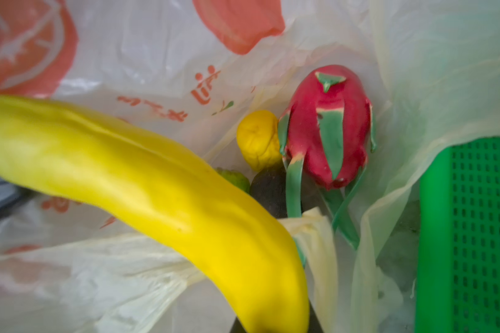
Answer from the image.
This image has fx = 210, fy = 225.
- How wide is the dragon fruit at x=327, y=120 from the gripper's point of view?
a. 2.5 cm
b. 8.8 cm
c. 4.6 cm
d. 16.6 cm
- b.
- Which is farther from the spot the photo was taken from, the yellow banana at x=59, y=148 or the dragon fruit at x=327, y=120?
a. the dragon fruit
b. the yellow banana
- a.
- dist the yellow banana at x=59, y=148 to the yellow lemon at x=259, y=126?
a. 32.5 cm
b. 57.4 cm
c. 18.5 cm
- c.
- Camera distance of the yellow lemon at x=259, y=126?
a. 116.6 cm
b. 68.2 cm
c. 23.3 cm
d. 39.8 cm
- c.
